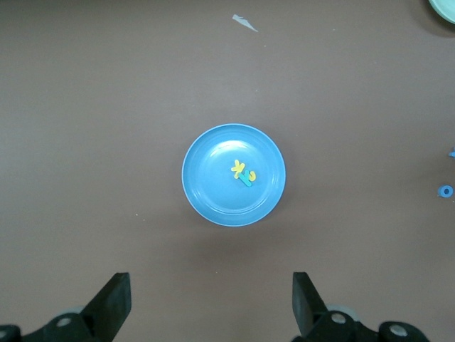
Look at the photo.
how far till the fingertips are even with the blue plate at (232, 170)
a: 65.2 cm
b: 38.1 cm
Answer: b
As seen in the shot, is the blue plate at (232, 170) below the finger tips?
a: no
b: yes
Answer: a
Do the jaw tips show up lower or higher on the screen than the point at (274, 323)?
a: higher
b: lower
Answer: a
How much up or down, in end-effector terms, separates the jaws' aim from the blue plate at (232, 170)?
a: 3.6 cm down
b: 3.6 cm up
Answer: b
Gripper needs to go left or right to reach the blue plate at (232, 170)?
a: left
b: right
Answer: b
